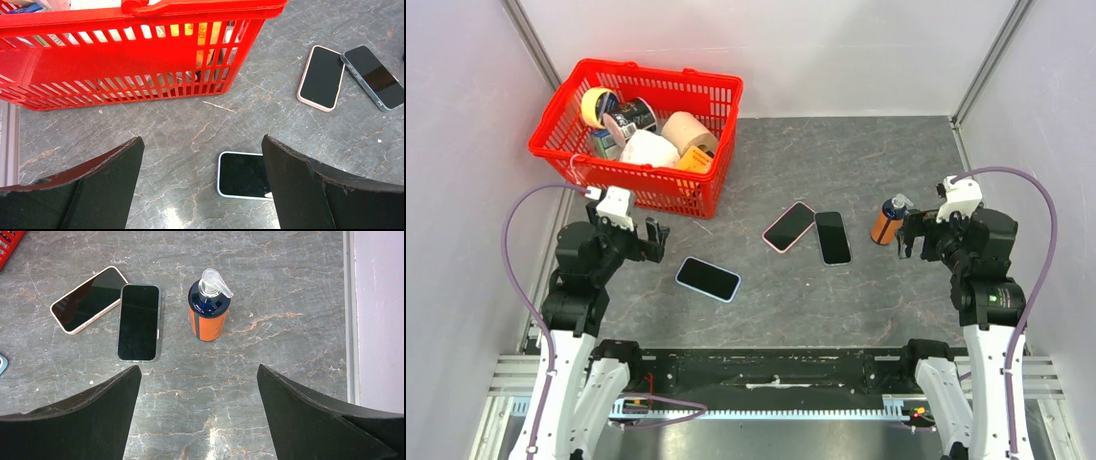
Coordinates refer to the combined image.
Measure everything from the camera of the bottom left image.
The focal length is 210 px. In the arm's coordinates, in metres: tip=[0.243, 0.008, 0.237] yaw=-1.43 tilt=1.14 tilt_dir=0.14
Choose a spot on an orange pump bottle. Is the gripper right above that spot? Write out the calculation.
Orange pump bottle: pixel (208, 313)
Where the gripper would land: (200, 387)
Error right in the picture ≈ 0.011 m
Error up in the picture ≈ 0.085 m
Picture right, in the arm's axes = (cos(yaw), sin(yaw)) = (cos(-1.43), sin(-1.43)) = (0.140, -0.990)
Picture up, in the arm's axes = (-sin(yaw), cos(yaw)) = (0.990, 0.140)
Move = error right × picture right + error up × picture up = 0.011 × (0.140, -0.990) + 0.085 × (0.990, 0.140) = (0.086, 0.001) m
Goal = tip + move = (0.243, 0.008) + (0.086, 0.001) = (0.329, 0.009) m
Length of the move = √(0.086² + 0.001²) = 0.086 m
Lined up (within 0.02 m)? 0.086 ≥ 0.02, so no
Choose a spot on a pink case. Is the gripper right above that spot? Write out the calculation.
Pink case: pixel (89, 300)
Where the gripper would land: (200, 387)
Error right in the picture ≈ -0.215 m
Error up in the picture ≈ 0.169 m
Picture right, in the arm's axes = (cos(yaw), sin(yaw)) = (cos(-1.43), sin(-1.43)) = (0.140, -0.990)
Picture up, in the arm's axes = (-sin(yaw), cos(yaw)) = (0.990, 0.140)
Move = error right × picture right + error up × picture up = -0.215 × (0.140, -0.990) + 0.169 × (0.990, 0.140) = (0.137, 0.237) m
Goal = tip + move = (0.243, 0.008) + (0.137, 0.237) = (0.380, 0.245) m
Length of the move = √(0.137² + 0.237²) = 0.274 m
Lined up (within 0.02 m)? 0.274 ≥ 0.02, so no
